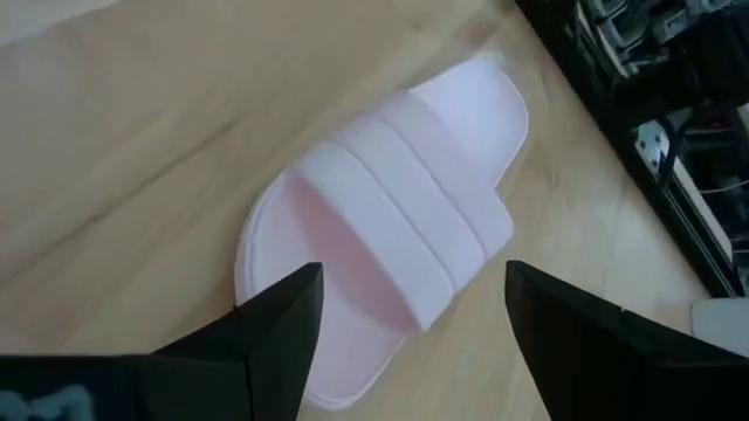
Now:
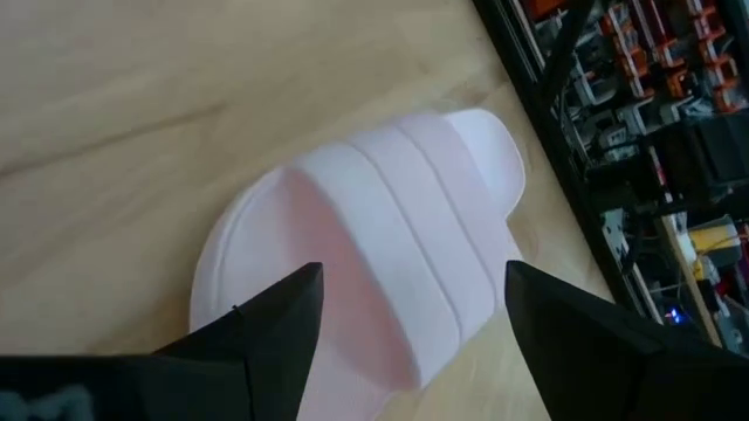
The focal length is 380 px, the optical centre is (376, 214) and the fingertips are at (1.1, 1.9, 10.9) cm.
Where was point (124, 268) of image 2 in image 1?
[183, 272]
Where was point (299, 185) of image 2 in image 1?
[301, 189]
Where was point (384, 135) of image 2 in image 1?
[365, 125]
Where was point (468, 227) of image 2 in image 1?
[453, 196]
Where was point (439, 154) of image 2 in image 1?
[415, 133]
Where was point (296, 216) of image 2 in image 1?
[305, 213]
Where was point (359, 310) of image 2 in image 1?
[367, 279]
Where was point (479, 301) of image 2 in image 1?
[466, 255]
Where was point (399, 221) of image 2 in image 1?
[390, 206]
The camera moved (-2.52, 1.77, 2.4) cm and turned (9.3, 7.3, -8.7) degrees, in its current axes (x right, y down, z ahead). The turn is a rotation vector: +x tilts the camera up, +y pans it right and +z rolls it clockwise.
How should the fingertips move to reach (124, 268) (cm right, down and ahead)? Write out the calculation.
Same point in image 1: (183, 272)
Lens distortion: small
With the camera's turn undone = (183, 272) rotated by (-9.3, -7.3, 8.7) degrees = (97, 307)
Parallax in y = 307 - 268 = 39 px
Pixels from centre = 307 - 214 = 93 px
Depth = (focal length * move down - pixels from centre * move ahead) / parallax = (380 * 1.77 - 93 * 2.4) / 39 = (672.6 - 223.2) / 39 = 449.4 / 39 = 11.5 cm
Right of the camera = (x - centre x) * depth / focal length = (124 - 376) * 11.5 / 380 = -7.6 cm
Down from the camera = (y - centre y) * depth / focal length = (268 - 214) * 11.5 / 380 = 1.6 cm
Offset = (right, down, depth) - fingertips = (-7.6, 1.6, 11.5) - (1.1, 1.9, 10.9) = (-8.7, -0.3, 0.6) cm
Between the fingers? no
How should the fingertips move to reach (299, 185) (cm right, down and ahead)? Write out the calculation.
Same point in image 1: (301, 189)
Lens distortion: small
With the camera's turn undone = (301, 189) rotated by (-9.3, -7.3, 8.7) degrees = (249, 236)
Parallax in y = 236 - 185 = 51 px
Pixels from centre = 236 - 214 = 22 px
Depth = (focal length * move down - pixels from centre * move ahead) / parallax = (380 * 1.77 - 22 * 2.4) / 51 = (672.6 - 52.8) / 51 = 619.8 / 51 = 12.2 cm
Right of the camera = (x - centre x) * depth / focal length = (299 - 376) * 12.2 / 380 = -2.5 cm
Down from the camera = (y - centre y) * depth / focal length = (185 - 214) * 12.2 / 380 = -0.9 cm
Offset = (right, down, depth) - fingertips = (-2.5, -0.9, 12.2) - (1.1, 1.9, 10.9) = (-3.6, -2.8, 1.3) cm
Between the fingers? no
